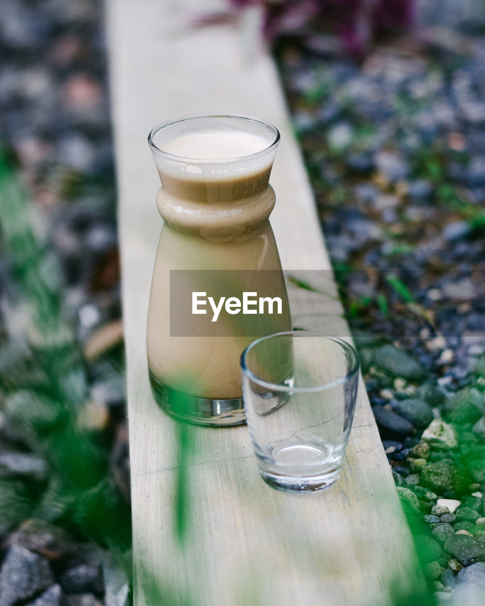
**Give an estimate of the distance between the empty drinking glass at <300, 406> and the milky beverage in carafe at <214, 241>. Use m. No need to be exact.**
0.11

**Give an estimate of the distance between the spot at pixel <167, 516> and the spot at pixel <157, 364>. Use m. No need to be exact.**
0.10

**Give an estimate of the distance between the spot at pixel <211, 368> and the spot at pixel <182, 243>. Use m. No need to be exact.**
0.08

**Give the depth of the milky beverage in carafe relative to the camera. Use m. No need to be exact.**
0.59

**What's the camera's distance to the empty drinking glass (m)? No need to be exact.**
0.58

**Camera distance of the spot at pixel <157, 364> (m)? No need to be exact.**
0.63

